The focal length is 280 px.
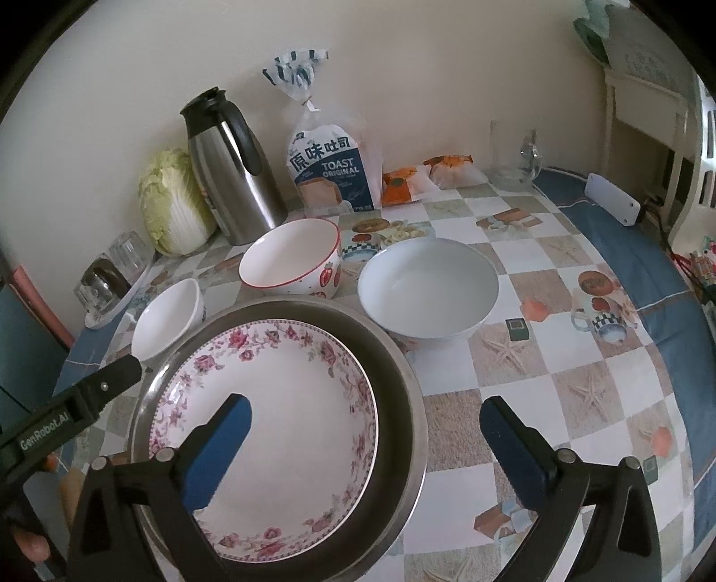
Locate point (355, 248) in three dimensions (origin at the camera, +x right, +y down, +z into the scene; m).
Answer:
(-0.010, -0.087, 0.349)

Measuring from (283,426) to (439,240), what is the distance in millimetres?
208

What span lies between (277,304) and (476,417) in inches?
7.34

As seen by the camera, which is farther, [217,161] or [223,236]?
[223,236]

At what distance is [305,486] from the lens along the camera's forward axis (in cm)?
14.6

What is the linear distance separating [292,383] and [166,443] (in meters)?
0.121

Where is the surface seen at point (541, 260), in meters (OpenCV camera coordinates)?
(0.211, -0.065, 0.272)

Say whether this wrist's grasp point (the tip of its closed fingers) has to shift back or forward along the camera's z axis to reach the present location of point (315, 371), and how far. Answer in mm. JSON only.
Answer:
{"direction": "forward", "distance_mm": 72}

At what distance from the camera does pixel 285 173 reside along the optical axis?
0.471 meters

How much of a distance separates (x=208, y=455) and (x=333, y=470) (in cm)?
10.0

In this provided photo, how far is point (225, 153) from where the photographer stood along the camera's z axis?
33.0 cm

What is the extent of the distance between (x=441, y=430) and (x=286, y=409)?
118mm

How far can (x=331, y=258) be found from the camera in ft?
0.822

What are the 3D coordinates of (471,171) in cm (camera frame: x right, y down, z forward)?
(18.4, -24.4, 39.4)

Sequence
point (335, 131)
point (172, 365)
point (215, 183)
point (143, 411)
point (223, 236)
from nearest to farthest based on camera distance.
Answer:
point (143, 411), point (172, 365), point (335, 131), point (215, 183), point (223, 236)

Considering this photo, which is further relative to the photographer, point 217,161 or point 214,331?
point 217,161

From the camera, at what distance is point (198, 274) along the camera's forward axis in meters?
0.410

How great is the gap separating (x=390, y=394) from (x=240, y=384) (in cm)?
13.0

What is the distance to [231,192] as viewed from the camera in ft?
1.221

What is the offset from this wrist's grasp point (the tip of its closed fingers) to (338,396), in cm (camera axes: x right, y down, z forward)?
(-1.8, 2.0, 5.5)

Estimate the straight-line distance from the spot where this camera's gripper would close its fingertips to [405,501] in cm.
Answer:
6.2

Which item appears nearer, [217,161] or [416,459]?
[416,459]

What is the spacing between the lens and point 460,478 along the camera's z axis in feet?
0.524

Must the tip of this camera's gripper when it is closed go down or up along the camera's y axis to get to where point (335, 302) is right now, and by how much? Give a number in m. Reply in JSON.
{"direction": "up", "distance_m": 0.046}

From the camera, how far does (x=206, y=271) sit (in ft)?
1.344

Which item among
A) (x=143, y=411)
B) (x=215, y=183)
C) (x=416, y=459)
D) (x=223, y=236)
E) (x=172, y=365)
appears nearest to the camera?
(x=416, y=459)

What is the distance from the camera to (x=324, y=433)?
0.565 feet
